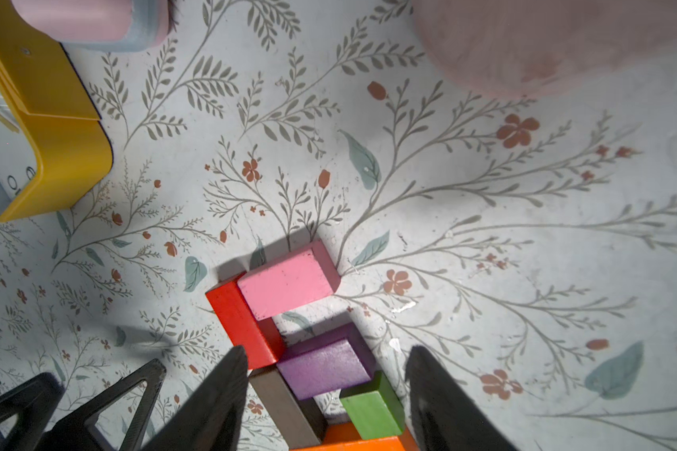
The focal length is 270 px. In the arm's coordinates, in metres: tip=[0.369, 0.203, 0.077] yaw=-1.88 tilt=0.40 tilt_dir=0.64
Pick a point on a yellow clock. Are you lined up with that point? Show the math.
Yellow clock: at (37, 154)
Spot straight below the gripper: (371, 273)
Offset right in the picture ≈ -0.196 m
Offset up in the picture ≈ 0.061 m
Picture right, in the arm's axes = (cos(yaw), sin(yaw)) = (cos(-1.88), sin(-1.88)) = (-0.304, -0.953)
Picture up, in the arm's axes = (-sin(yaw), cos(yaw)) = (0.953, -0.304)
Move = offset right × picture right + offset up × picture up = -0.196 × (-0.304, -0.953) + 0.061 × (0.953, -0.304) = (0.118, 0.168) m
Goal = tip + move = (0.369, 0.203) + (0.118, 0.168) = (0.487, 0.371) m
Distance to move = √(0.118² + 0.168²) = 0.205 m
Lined up (within 0.02 m)? 0.205 ≥ 0.02, so no
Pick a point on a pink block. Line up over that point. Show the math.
Pink block: at (296, 279)
Spot straight below the gripper: (371, 273)
Offset right in the picture ≈ -0.041 m
Offset up in the picture ≈ -0.004 m
Picture right, in the arm's axes = (cos(yaw), sin(yaw)) = (cos(-1.88), sin(-1.88)) = (-0.304, -0.953)
Picture up, in the arm's axes = (-sin(yaw), cos(yaw)) = (0.953, -0.304)
Move = offset right × picture right + offset up × picture up = -0.041 × (-0.304, -0.953) + (-0.004) × (0.953, -0.304) = (0.009, 0.040) m
Goal = tip + move = (0.369, 0.203) + (0.009, 0.040) = (0.378, 0.243) m
Distance to move = √(0.009² + 0.040²) = 0.041 m
Lined up before moving (within 0.02 m)? 0.041 ≥ 0.02, so no
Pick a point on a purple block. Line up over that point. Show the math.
Purple block: at (331, 362)
Spot straight below the gripper: (371, 273)
Offset right in the picture ≈ -0.020 m
Offset up in the picture ≈ -0.056 m
Picture right, in the arm's axes = (cos(yaw), sin(yaw)) = (cos(-1.88), sin(-1.88)) = (-0.304, -0.953)
Picture up, in the arm's axes = (-sin(yaw), cos(yaw)) = (0.953, -0.304)
Move = offset right × picture right + offset up × picture up = -0.020 × (-0.304, -0.953) + (-0.056) × (0.953, -0.304) = (-0.047, 0.036) m
Goal = tip + move = (0.369, 0.203) + (-0.047, 0.036) = (0.322, 0.239) m
Distance to move = √((-0.047)² + 0.036²) = 0.059 m
Lined up before moving (within 0.02 m)? 0.059 ≥ 0.02, so no
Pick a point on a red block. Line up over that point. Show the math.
Red block: at (254, 334)
Spot straight below the gripper: (371, 273)
Offset right in the picture ≈ -0.075 m
Offset up in the picture ≈ -0.049 m
Picture right, in the arm's axes = (cos(yaw), sin(yaw)) = (cos(-1.88), sin(-1.88)) = (-0.304, -0.953)
Picture up, in the arm's axes = (-sin(yaw), cos(yaw)) = (0.953, -0.304)
Move = offset right × picture right + offset up × picture up = -0.075 × (-0.304, -0.953) + (-0.049) × (0.953, -0.304) = (-0.024, 0.086) m
Goal = tip + move = (0.369, 0.203) + (-0.024, 0.086) = (0.345, 0.289) m
Distance to move = √((-0.024)² + 0.086²) = 0.089 m
Lined up before moving (within 0.02 m)? 0.089 ≥ 0.02, so no
